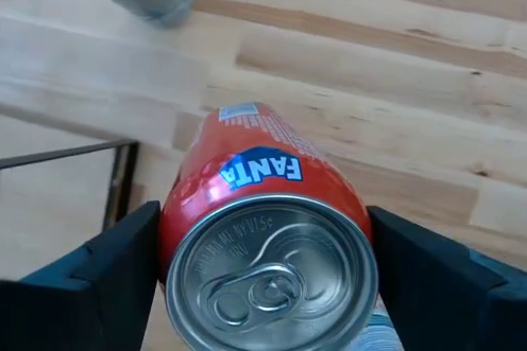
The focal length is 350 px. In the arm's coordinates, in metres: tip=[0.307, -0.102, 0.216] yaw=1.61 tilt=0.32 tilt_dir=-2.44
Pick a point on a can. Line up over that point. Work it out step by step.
Can: at (268, 276)
Spot straight below the gripper: (271, 220)
Gap right in the picture ≈ 0.002 m
Gap up in the picture ≈ -0.007 m
Picture right, in the arm's axes = (cos(yaw), sin(yaw)) = (cos(1.61), sin(1.61)) = (-0.039, 0.999)
Picture up, in the arm's axes = (-sin(yaw), cos(yaw)) = (-0.999, -0.039)
Move = gap right * picture right + gap up * picture up = 0.002 * (-0.039, 0.999) + (-0.007) * (-0.999, -0.039) = (0.007, 0.002) m
New position = tip + move = (0.307, -0.102) + (0.007, 0.002) = (0.314, -0.100) m
Distance to move = sqrt(0.007^2 + 0.002^2) = 0.007 m
Lined up before the move (within 0.02 m)? 0.007 < 0.02, so yes
